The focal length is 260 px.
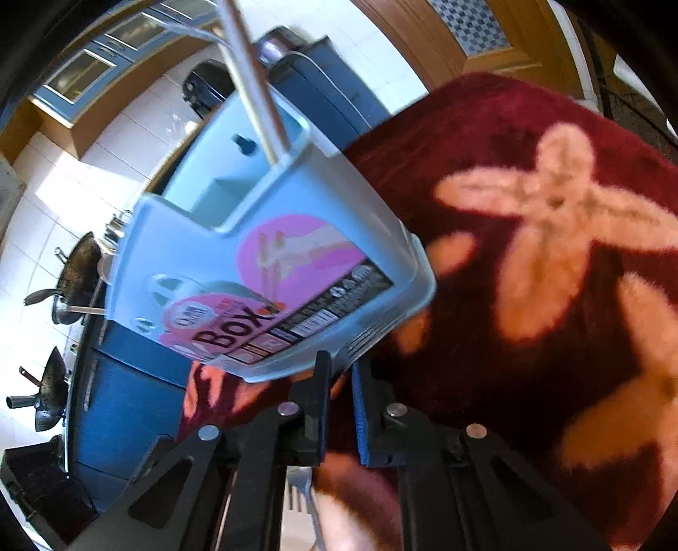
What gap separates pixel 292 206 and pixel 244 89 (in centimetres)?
6.6

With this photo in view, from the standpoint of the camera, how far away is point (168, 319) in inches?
4.99

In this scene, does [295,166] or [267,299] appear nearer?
[295,166]

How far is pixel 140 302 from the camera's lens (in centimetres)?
11.5

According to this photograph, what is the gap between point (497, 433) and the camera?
0.078 meters

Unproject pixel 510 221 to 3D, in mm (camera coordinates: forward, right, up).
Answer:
(121, 98, 42)

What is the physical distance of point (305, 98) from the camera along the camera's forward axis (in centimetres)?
83.5

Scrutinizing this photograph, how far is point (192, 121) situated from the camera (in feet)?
2.381

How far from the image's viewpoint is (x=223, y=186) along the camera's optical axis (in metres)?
0.132

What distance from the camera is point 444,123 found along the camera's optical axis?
0.205 metres

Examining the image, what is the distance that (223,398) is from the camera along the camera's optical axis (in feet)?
0.774

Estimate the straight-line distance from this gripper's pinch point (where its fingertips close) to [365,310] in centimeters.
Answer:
3.1

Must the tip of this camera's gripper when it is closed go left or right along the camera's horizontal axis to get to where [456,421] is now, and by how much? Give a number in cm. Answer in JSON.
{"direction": "right", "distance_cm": 4.8}

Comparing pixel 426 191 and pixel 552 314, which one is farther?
pixel 426 191

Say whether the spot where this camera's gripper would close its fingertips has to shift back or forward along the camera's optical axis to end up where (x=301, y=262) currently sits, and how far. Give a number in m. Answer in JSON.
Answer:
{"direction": "back", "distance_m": 0.023}

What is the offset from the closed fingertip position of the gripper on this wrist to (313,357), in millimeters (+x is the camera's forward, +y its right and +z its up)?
(39, -19, -6)

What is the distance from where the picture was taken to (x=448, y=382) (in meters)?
0.106

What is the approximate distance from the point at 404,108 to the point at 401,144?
103 mm

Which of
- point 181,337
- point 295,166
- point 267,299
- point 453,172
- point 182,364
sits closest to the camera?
point 295,166

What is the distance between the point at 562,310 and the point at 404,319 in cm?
8.6

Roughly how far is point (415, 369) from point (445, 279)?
52 millimetres

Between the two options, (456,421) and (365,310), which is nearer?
(456,421)

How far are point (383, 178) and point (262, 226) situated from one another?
17.3 centimetres

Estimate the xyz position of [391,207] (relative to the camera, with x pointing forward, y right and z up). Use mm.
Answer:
(197, 41, 69)

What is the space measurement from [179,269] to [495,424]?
148 mm

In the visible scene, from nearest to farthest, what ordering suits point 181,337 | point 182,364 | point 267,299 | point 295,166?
point 295,166 → point 267,299 → point 181,337 → point 182,364

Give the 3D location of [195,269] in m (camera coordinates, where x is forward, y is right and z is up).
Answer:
(0.100, -0.062, 0.011)
